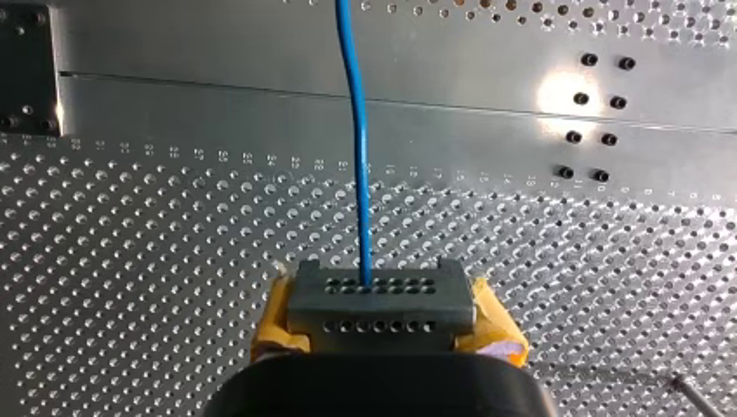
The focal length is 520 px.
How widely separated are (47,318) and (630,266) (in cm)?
53.1

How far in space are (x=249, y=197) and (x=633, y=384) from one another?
403 millimetres

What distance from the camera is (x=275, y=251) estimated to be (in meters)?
0.462

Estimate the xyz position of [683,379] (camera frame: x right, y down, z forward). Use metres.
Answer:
(0.299, 0.150, 0.502)

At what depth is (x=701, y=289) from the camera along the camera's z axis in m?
0.475

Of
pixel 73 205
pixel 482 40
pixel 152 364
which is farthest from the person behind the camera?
pixel 152 364

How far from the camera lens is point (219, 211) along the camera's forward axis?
451 millimetres

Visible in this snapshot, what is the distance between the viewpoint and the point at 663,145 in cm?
43.4

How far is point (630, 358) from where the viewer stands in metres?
0.497

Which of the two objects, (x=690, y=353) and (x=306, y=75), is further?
(x=690, y=353)

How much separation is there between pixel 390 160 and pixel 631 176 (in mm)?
204

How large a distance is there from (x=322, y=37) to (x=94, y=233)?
0.848 ft

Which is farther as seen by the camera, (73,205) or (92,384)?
(92,384)

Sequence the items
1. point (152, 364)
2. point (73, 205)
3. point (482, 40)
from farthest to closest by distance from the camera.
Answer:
point (152, 364)
point (73, 205)
point (482, 40)

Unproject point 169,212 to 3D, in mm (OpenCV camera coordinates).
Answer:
(-173, -9, 450)

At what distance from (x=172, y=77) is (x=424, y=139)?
0.680 feet

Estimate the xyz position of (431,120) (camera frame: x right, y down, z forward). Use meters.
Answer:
(0.050, -0.084, 0.427)

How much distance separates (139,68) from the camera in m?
0.414

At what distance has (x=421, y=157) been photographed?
43.6 centimetres

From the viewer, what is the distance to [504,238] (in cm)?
45.9

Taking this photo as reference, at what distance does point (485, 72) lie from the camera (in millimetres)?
415

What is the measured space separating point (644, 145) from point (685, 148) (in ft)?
0.116

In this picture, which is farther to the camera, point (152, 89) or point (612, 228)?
point (612, 228)
